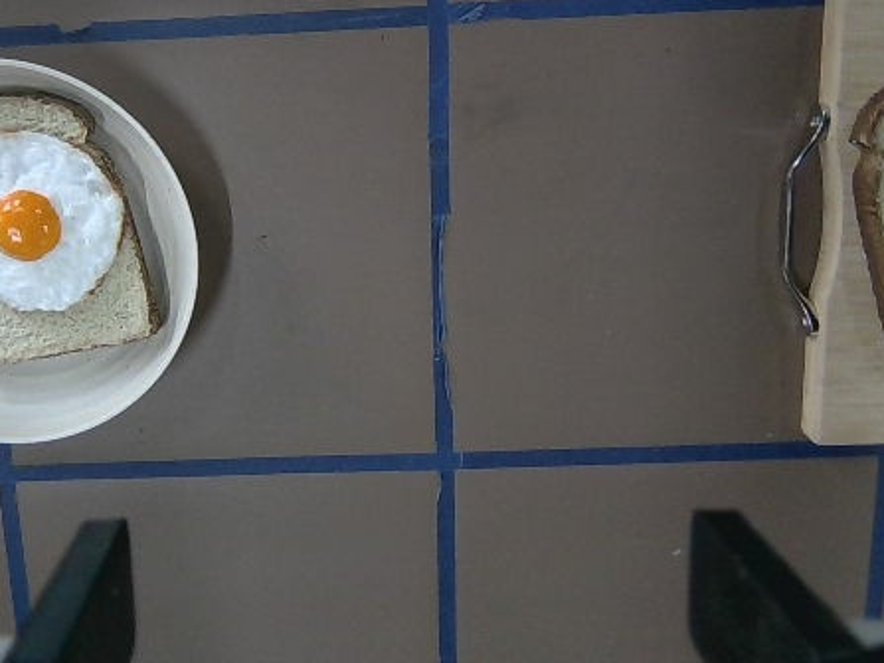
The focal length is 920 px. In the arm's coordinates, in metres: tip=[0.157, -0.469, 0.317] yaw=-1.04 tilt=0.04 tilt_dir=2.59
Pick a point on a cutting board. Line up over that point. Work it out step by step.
Cutting board: pixel (871, 390)
Going straight down, the gripper lands at: (382, 235)
Offset right in the picture ≈ 0.249 m
Offset up in the picture ≈ -0.084 m
Picture right, in the arm's axes = (cos(yaw), sin(yaw)) = (cos(-1.04), sin(-1.04)) = (0.506, -0.862)
Picture up, in the arm's axes = (-sin(yaw), cos(yaw)) = (0.862, 0.506)
Move = offset right × picture right + offset up × picture up = 0.249 × (0.506, -0.862) + (-0.084) × (0.862, 0.506) = (0.054, -0.257) m
Target = tip + move = (0.157, -0.469) + (0.054, -0.257) = (0.211, -0.726) m
Length of the move = √(0.054² + (-0.257)²) = 0.263 m
Lined up to begin with (within 0.02 m)? 0.263 ≥ 0.02, so no
